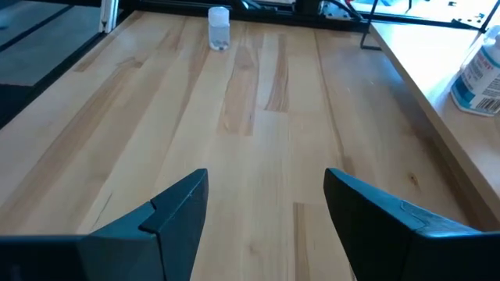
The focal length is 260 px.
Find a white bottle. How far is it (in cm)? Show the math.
Pixel: (217, 12)
Edges: (208, 28), (229, 28)
Size in pixels = 229 − 208 = 21 px
Real size ≈ 3.2 cm
Depth = focal length × real size ÷ size in pixels = 260 × 3.2 ÷ 21 = 39.6 cm
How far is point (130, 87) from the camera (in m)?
0.342
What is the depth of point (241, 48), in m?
0.441
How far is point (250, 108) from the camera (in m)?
0.326
